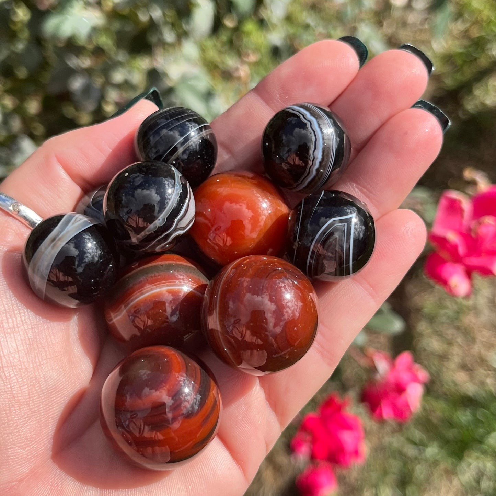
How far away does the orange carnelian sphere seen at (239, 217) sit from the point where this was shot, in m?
about 0.210 m
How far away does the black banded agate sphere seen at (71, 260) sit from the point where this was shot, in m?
about 0.199 m
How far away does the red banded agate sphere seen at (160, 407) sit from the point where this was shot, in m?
about 0.186 m
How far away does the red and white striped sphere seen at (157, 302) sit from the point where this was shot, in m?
about 0.203 m
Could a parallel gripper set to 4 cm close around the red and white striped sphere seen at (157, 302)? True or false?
true
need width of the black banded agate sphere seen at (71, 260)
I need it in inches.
about 1.0 in
